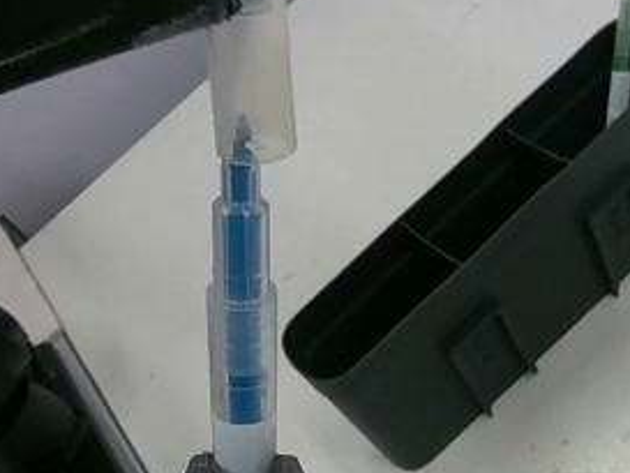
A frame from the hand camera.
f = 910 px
nearer item, the point at (598, 8) vs the point at (49, 197) - the point at (598, 8)
depth at the point at (153, 282) - 672 mm
Distance (the point at (628, 5), the point at (153, 282)) - 374 mm
camera distance the point at (35, 289) minus the point at (183, 393) - 138 mm
larger camera distance the point at (192, 38) or the point at (628, 5) - the point at (192, 38)
the point at (192, 38) distance from the point at (183, 393) - 378 mm
